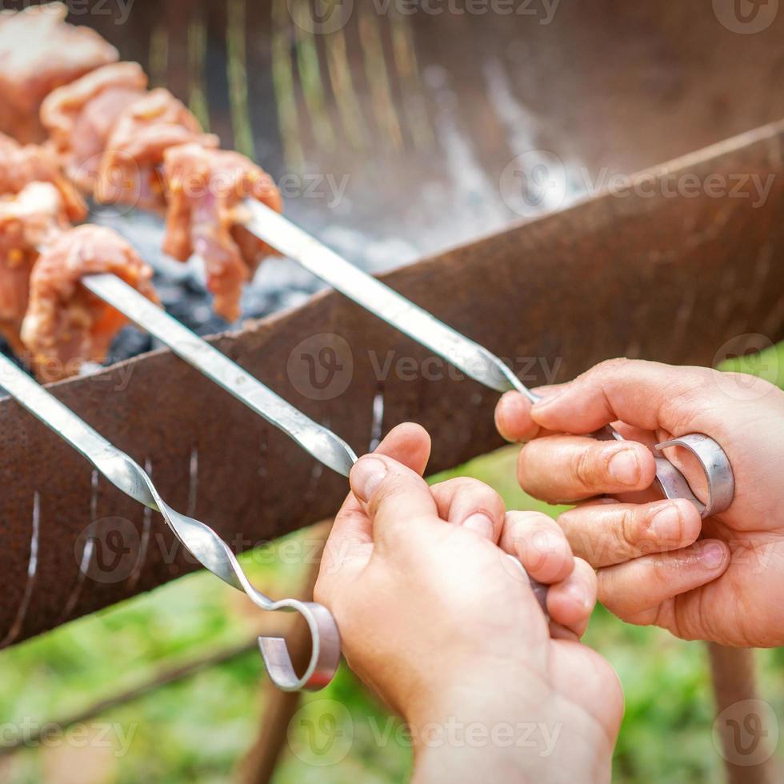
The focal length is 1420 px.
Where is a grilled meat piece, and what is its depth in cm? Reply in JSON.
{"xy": [216, 218], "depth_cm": 63.5}
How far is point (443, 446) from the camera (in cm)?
62.2
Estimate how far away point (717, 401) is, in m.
0.500
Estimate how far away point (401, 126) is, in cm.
91.4
